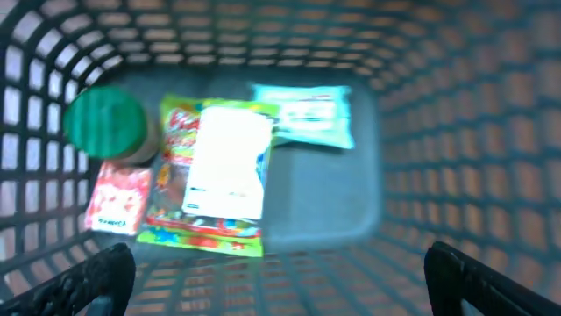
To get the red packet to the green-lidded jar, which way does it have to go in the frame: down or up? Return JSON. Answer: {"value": "up"}
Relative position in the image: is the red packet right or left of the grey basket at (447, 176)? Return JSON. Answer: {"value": "left"}
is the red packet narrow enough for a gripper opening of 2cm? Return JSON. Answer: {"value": false}
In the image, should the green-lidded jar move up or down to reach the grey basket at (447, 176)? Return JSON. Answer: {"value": "down"}
